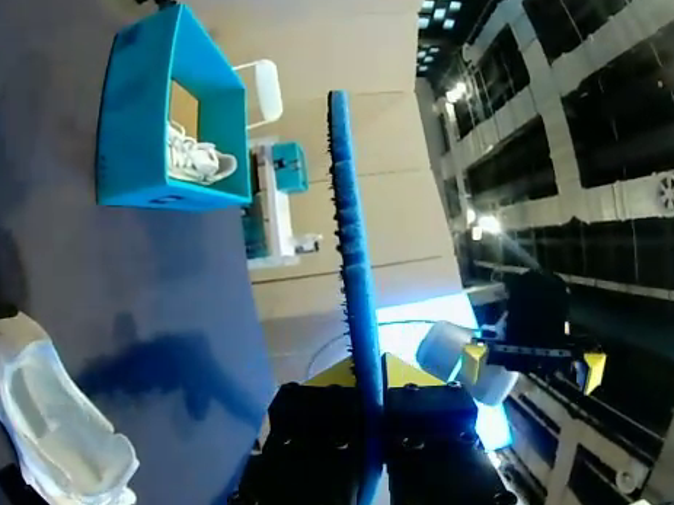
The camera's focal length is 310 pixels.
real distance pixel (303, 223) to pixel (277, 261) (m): 0.6
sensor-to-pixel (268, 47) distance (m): 2.0
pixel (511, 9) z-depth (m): 3.4
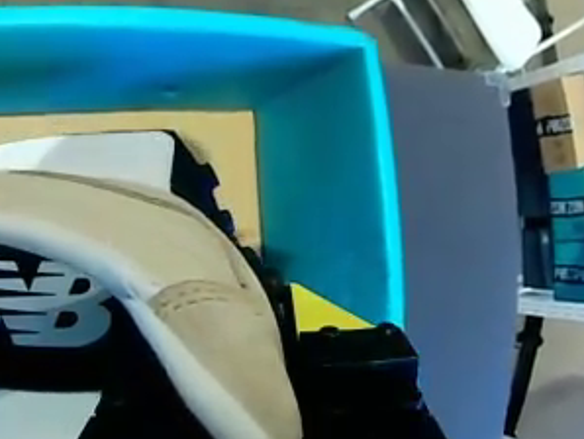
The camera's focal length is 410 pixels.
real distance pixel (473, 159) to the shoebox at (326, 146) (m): 0.3
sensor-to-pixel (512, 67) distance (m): 1.0
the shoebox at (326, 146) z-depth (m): 0.2
